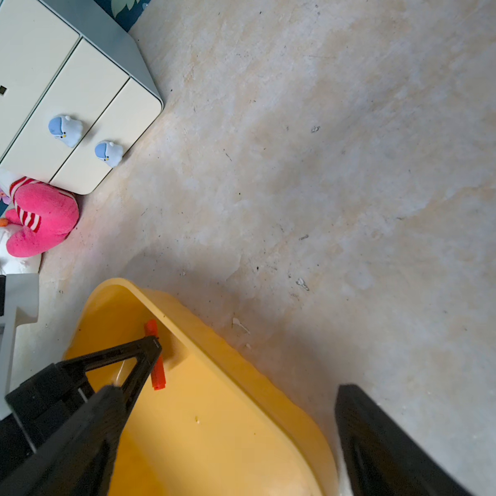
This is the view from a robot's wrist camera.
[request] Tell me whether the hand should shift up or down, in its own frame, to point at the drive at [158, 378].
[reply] Down.
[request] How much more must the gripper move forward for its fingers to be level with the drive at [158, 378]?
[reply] 10.4 centimetres.
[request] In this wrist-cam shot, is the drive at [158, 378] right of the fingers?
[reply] No.
